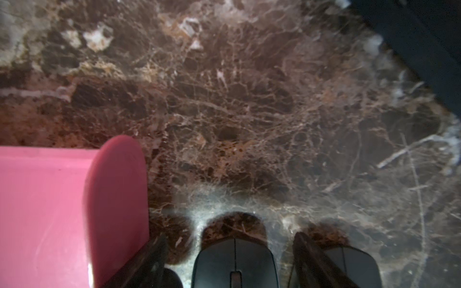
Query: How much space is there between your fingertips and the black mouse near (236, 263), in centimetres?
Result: 1.6cm
